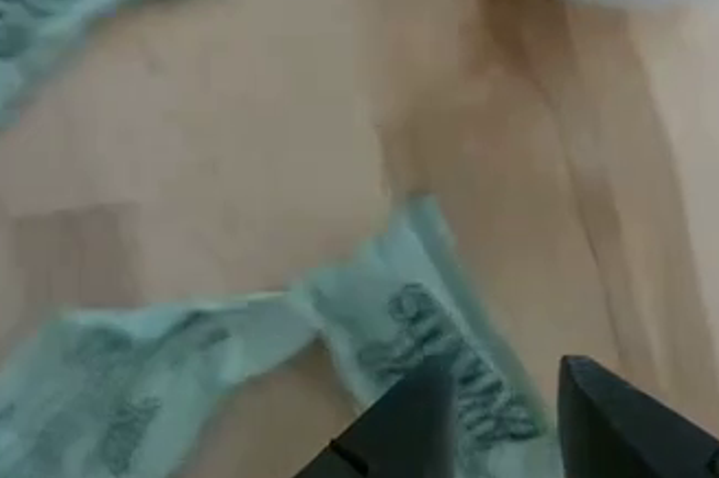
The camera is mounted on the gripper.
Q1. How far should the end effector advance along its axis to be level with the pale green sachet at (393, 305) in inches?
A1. 0.7

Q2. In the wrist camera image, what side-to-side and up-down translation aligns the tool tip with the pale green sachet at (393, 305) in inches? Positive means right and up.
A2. [-0.8, 0.2]

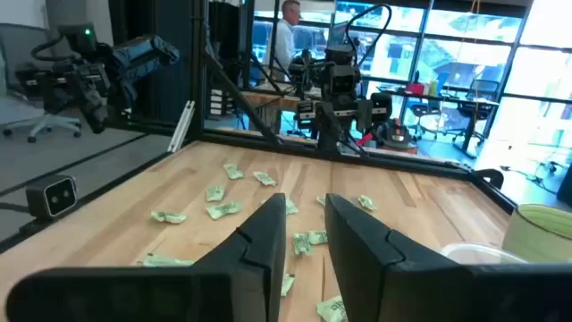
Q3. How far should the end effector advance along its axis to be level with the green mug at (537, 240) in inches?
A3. 6.3

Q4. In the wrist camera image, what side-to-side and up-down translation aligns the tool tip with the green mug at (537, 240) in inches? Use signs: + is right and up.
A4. [10.1, -5.2]

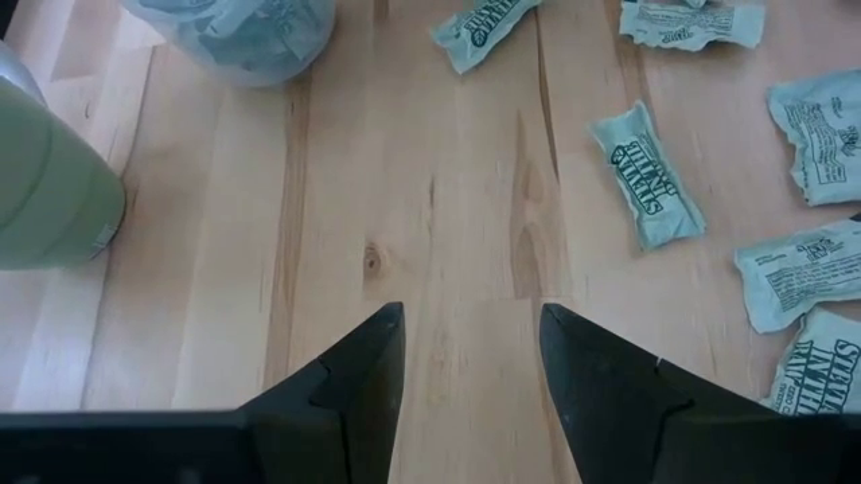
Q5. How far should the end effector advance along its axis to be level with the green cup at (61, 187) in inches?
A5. 3.5

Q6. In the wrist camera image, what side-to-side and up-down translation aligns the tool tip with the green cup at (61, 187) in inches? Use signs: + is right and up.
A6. [-6.9, 0.6]

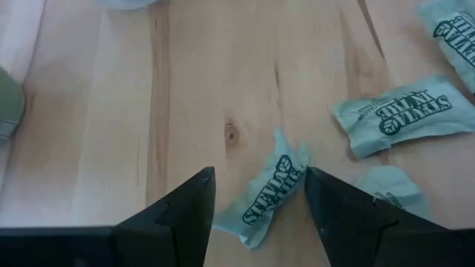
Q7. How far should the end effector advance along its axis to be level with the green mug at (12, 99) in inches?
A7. 2.1

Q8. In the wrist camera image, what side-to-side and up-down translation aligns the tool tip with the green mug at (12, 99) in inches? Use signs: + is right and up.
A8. [-6.1, 1.0]

